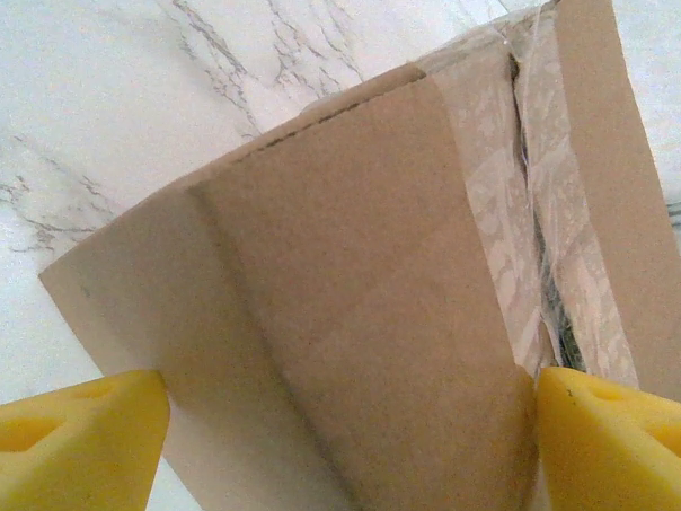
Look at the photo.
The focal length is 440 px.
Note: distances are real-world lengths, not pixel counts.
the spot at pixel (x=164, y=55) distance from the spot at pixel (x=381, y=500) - 21.3 cm
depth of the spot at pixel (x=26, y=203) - 16.7 cm
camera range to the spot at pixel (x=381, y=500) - 6.8 cm
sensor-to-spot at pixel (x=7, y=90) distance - 16.7 cm
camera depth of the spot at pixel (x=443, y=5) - 36.8 cm
